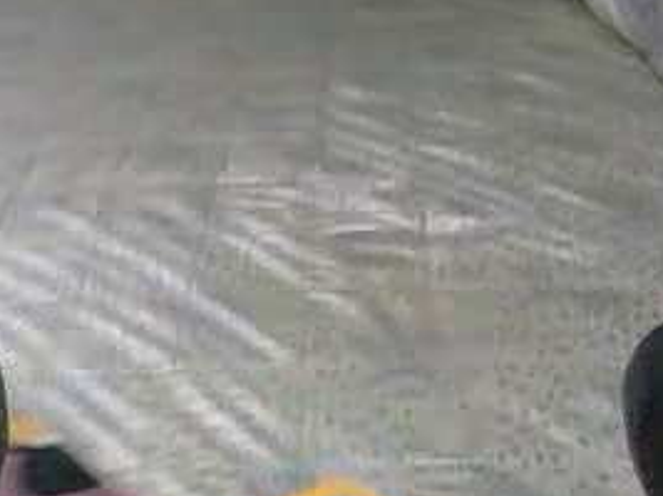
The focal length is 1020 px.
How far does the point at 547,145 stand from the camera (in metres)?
0.99

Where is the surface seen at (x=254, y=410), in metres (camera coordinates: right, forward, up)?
(-0.051, 0.656, -0.107)

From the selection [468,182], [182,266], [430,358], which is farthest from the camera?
[468,182]

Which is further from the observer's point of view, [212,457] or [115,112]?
[115,112]

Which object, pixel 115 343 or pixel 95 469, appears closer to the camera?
pixel 95 469

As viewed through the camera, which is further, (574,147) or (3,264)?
(574,147)

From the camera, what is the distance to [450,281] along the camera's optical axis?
0.79 metres

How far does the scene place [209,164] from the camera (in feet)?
3.14

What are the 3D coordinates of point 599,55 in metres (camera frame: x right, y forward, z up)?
(0.306, 1.208, 0.219)

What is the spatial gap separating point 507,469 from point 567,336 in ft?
0.49

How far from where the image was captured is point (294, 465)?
61.4 centimetres

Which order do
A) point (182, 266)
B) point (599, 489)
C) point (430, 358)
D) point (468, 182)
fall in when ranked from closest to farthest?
point (599, 489) → point (430, 358) → point (182, 266) → point (468, 182)

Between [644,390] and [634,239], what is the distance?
2.548ft

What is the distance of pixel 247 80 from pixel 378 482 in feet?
2.10

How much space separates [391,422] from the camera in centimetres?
64.8

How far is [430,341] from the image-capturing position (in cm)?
72.2

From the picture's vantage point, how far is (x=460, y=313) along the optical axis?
0.75 metres

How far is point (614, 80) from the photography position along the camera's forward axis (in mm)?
1139

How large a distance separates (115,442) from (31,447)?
59 millimetres

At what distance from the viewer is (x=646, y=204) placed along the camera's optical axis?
2.940 ft

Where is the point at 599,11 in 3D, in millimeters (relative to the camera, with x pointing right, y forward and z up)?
(327, 1293, 289)

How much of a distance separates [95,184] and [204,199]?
0.11 meters

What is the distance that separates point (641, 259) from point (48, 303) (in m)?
0.47
